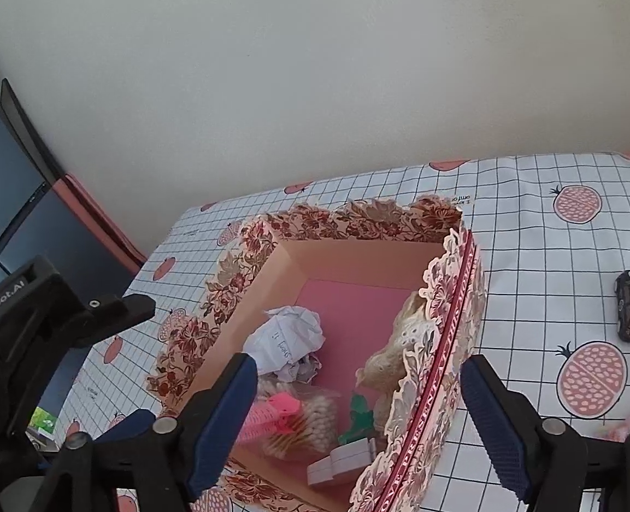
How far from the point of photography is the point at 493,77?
0.388 metres

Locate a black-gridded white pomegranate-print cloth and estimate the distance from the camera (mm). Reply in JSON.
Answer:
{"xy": [558, 265], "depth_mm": 273}

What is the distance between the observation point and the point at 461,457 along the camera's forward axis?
210mm

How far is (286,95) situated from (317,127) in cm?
8.6

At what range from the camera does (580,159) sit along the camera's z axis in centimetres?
33.5

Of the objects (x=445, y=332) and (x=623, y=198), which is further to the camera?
(x=623, y=198)

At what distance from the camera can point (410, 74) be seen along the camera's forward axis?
0.448 metres

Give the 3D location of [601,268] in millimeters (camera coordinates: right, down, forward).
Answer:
(278, 9, 241)

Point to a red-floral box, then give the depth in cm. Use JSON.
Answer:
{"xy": [263, 259], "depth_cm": 38.0}

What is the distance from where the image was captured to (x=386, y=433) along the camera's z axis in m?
0.145

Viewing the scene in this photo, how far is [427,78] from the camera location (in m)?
0.442

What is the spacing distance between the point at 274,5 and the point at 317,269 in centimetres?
43.9

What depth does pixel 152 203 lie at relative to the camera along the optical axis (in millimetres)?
1131

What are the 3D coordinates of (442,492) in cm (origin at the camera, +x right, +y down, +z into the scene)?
(9.2, 18.2, 19.8)

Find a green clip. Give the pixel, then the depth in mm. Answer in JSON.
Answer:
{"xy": [358, 421], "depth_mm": 229}

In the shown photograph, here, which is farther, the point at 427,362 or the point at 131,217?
the point at 131,217

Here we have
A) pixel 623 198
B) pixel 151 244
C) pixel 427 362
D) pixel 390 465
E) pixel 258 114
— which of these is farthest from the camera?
pixel 151 244

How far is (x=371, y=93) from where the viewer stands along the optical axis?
0.505 m

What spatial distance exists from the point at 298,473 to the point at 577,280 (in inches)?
12.62

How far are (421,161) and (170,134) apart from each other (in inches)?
25.23
